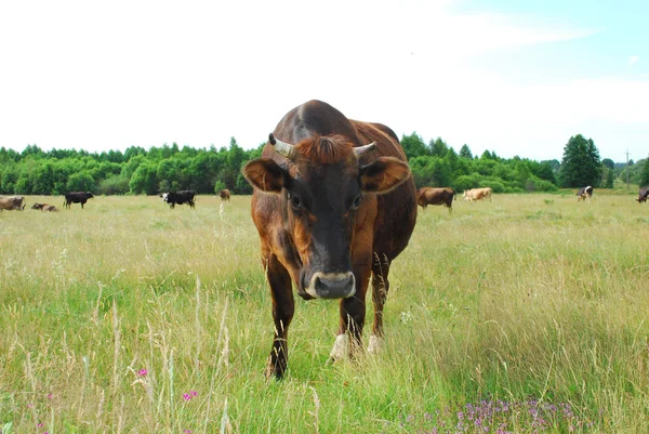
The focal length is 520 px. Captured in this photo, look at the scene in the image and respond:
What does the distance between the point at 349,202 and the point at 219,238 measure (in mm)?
6903

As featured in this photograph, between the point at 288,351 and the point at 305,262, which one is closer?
the point at 305,262

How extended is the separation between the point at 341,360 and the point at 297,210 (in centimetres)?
147

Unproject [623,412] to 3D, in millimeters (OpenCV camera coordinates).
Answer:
(1570, 1028, 2727)

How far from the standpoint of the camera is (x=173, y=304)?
18.3ft

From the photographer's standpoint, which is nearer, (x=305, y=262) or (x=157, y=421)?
(x=157, y=421)

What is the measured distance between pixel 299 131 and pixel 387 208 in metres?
1.50

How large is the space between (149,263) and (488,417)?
225 inches

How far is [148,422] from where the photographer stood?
6.70 feet

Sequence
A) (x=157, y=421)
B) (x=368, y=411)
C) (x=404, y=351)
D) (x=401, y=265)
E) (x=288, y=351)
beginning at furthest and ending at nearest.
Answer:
(x=401, y=265)
(x=288, y=351)
(x=404, y=351)
(x=368, y=411)
(x=157, y=421)

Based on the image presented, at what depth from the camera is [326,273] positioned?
3.47m

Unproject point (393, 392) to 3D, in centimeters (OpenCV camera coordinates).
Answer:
(45, 114, 339)

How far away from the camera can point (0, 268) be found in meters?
6.33

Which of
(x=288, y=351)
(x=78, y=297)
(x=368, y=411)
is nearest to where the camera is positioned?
(x=368, y=411)

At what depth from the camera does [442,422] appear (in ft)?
9.00

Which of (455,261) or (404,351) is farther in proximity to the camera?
(455,261)

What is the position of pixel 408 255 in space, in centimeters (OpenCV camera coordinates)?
(152, 71, 943)

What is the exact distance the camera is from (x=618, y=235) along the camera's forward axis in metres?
9.88

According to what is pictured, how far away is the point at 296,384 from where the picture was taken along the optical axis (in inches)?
159

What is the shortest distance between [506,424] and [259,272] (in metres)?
4.71

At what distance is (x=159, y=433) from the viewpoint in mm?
2260

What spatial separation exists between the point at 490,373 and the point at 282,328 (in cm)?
160

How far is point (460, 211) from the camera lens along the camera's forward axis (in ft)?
97.8
